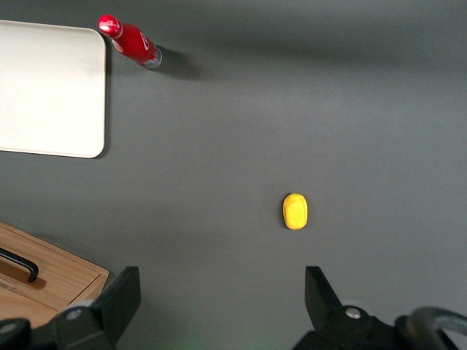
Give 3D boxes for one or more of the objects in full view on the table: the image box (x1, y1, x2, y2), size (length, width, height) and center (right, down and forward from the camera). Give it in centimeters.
1. red bottle: [99, 15, 162, 69]; [4.7, 4.6, 18.1]; [-16.7, -22.7, 49.7] cm
2. yellow object: [283, 193, 308, 230]; [7.4, 5.0, 4.2]; [13.3, 7.6, 61.0] cm

